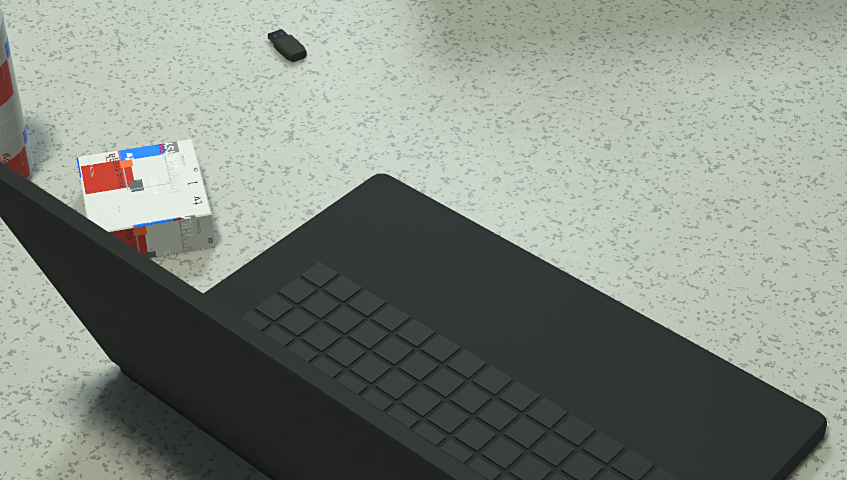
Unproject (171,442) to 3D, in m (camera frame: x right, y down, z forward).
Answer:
(-0.137, 0.110, 0.877)

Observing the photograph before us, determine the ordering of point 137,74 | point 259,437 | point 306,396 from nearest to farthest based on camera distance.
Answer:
point 306,396 → point 259,437 → point 137,74

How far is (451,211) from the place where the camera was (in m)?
1.006

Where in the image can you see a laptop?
(414,351)

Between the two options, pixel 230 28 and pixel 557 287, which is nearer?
pixel 557 287

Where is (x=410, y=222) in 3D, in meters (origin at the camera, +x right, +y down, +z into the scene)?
(-0.008, -0.011, 0.998)

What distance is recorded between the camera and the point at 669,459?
0.851m

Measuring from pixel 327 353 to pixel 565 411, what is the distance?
0.456 ft

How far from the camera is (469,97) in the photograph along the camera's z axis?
1119 millimetres

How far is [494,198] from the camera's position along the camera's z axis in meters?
1.035

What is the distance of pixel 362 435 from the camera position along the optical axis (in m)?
0.636

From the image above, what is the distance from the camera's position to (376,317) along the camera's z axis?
932mm

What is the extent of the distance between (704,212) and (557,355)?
174 millimetres

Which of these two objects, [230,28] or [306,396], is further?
[230,28]

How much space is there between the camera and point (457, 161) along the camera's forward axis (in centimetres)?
106.4

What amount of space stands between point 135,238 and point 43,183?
4.18 inches

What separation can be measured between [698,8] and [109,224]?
1.592 ft

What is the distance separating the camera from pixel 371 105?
1112 millimetres
